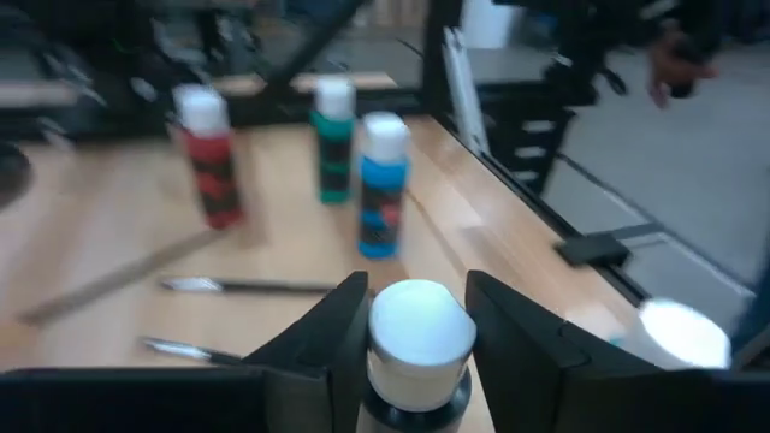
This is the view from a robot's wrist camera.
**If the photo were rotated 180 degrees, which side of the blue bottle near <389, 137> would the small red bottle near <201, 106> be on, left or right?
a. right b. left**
a.

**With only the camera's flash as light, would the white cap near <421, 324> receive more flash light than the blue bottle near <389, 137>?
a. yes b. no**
a.

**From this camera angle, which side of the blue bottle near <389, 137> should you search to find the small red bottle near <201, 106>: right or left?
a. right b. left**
b.

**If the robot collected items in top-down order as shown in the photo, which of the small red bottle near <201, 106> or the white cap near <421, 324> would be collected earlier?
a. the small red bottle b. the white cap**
a.

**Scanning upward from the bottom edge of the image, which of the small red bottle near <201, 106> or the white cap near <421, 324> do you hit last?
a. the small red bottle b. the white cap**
a.

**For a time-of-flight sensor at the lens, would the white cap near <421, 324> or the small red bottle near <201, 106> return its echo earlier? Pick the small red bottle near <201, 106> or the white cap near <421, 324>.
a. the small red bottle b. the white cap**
b.

